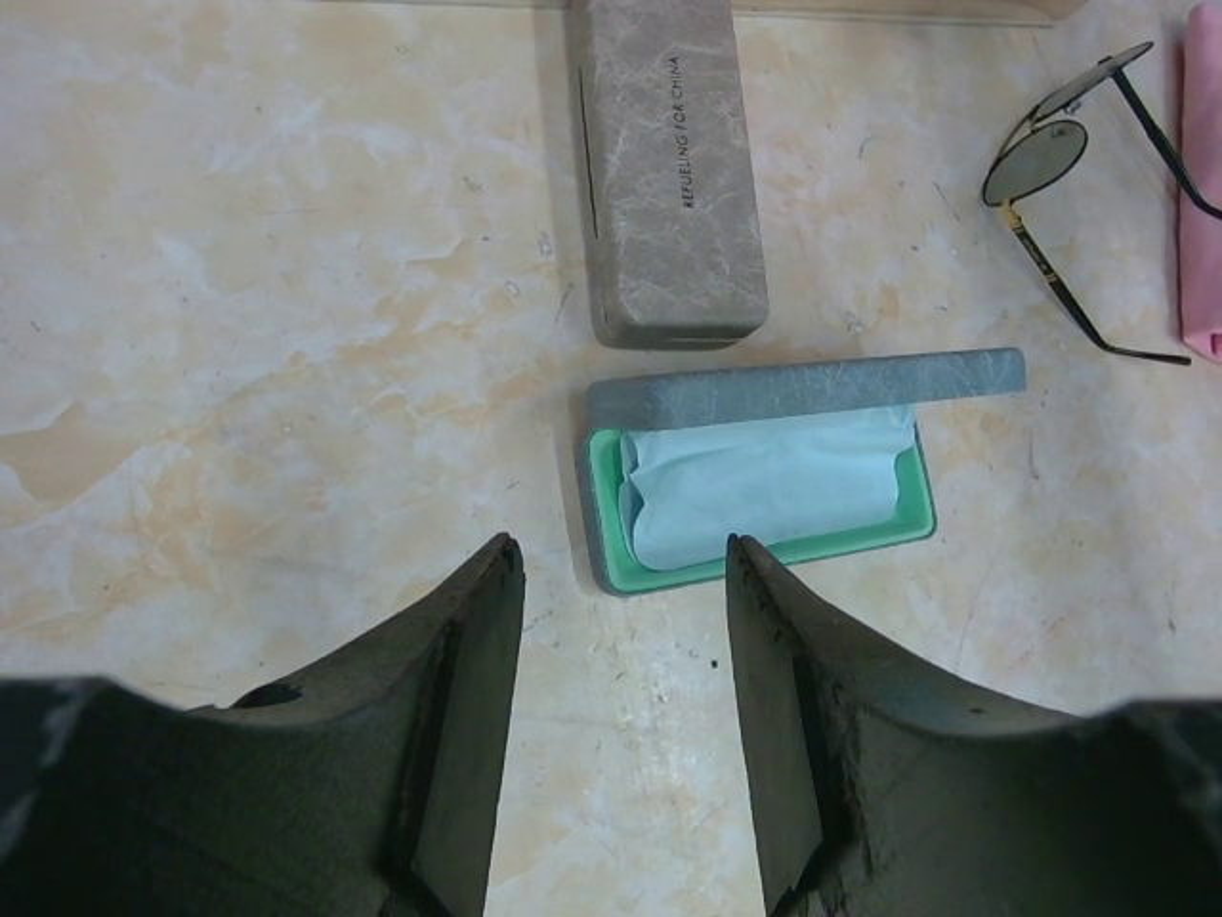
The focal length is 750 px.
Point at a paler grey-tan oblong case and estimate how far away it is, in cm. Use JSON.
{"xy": [673, 220], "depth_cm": 29.4}
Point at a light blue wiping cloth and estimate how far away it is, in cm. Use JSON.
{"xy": [783, 478], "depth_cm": 32.6}
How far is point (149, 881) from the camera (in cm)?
4.0
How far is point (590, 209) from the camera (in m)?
0.321
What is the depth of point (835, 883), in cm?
7.5
